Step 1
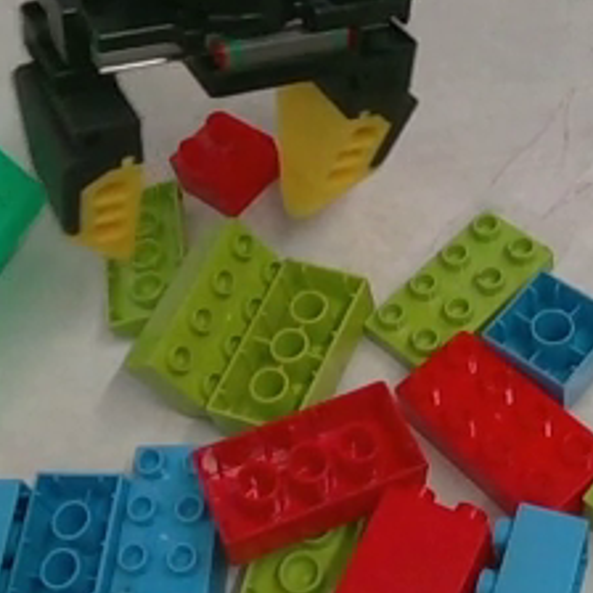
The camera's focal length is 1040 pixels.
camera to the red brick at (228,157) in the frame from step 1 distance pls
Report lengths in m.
About 0.410 metres.
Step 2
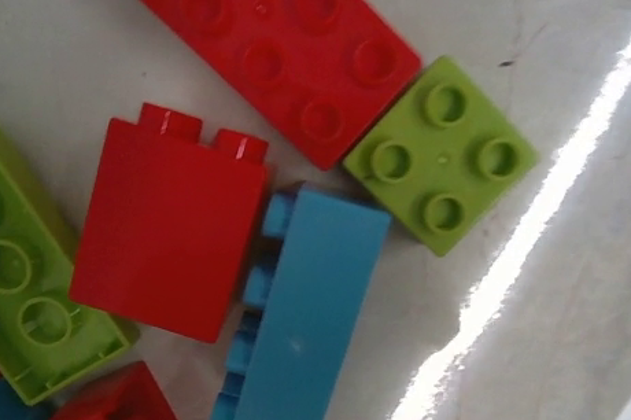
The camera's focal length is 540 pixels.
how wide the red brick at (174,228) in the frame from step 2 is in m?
Around 0.032 metres across.
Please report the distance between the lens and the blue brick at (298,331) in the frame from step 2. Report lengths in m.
The blue brick at (298,331) in the frame from step 2 sits about 0.113 metres away.
